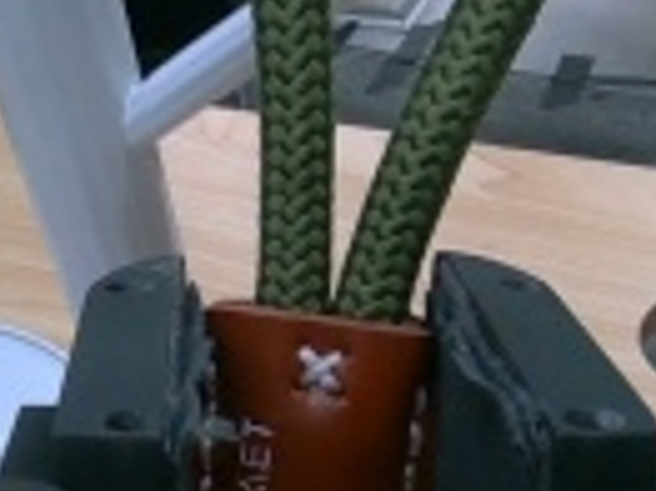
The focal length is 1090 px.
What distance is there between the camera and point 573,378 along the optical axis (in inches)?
3.31

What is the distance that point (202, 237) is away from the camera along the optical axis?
42.5 centimetres

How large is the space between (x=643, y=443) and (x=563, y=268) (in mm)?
320

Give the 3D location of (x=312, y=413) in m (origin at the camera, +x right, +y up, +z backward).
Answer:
(-0.002, -0.015, -0.098)

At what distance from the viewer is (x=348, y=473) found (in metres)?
0.098

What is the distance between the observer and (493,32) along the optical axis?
0.327 feet

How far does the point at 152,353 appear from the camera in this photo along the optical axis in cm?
8.7

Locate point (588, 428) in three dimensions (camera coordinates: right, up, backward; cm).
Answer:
(1.8, -1.3, -7.8)

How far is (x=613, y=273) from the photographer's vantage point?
38.7cm

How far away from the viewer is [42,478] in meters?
0.077

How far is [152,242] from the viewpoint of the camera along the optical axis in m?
0.158

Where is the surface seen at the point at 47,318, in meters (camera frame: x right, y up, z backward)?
(-0.106, -0.027, -0.400)

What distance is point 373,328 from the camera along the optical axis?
0.320 feet
